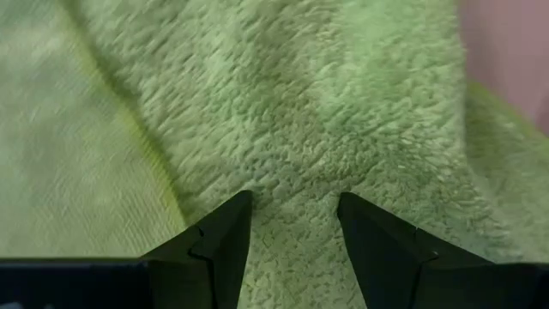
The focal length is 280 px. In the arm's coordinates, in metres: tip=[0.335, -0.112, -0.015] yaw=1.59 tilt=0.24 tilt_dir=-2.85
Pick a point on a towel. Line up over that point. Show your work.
Towel: pixel (292, 185)
Where the gripper would land: (302, 202)
Gap right in the image ≈ -0.004 m
Gap up in the image ≈ 0.007 m
Image right, in the arm's axes = (cos(yaw), sin(yaw)) = (cos(1.59), sin(1.59)) = (-0.019, 1.000)
Image up, in the arm's axes = (-sin(yaw), cos(yaw)) = (-1.000, -0.019)
Move = gap right · image right + gap up · image up = -0.004 · (-0.019, 1.000) + 0.007 · (-1.000, -0.019) = (-0.007, -0.004) m
Target = tip + move = (0.335, -0.112) + (-0.007, -0.004) = (0.328, -0.116) m
Length of the move = √((-0.007)² + (-0.004)²) = 0.008 m
Already lined up (within 0.02 m)? 0.008 < 0.02, so yes
